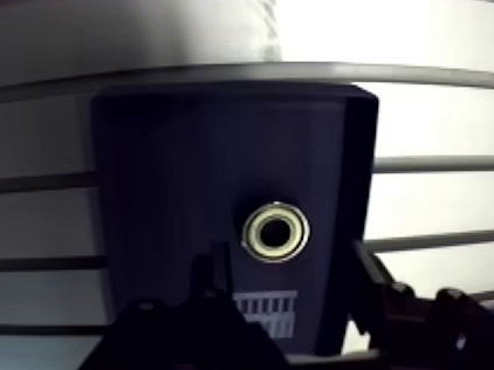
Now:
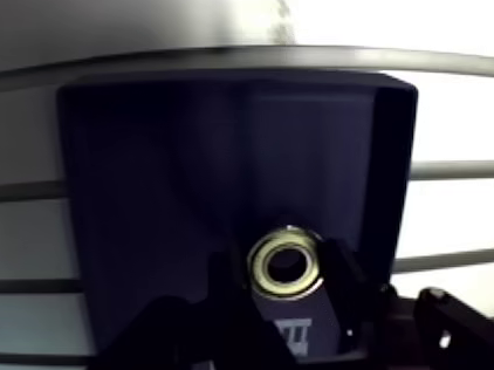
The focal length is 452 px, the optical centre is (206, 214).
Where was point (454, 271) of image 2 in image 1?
[422, 252]
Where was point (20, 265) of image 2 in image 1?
[48, 244]
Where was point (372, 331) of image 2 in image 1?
on the gripper
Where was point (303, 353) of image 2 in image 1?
[291, 326]
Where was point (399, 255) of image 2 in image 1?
[367, 237]
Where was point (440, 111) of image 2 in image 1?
[404, 115]
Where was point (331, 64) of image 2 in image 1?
[311, 77]
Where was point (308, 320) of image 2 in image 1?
[294, 291]
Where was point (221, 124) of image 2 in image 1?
[221, 126]
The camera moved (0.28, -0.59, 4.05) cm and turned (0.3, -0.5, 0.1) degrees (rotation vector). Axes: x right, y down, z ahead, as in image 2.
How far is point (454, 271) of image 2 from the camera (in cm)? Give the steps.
Match in image 1: (422, 252)
Lens distortion: too large to triangulate
Depth by eye ≈ 21.0 cm
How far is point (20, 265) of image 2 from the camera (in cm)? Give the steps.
Match in image 1: (48, 244)
Lens distortion: too large to triangulate
Depth by eye ≈ 20.3 cm
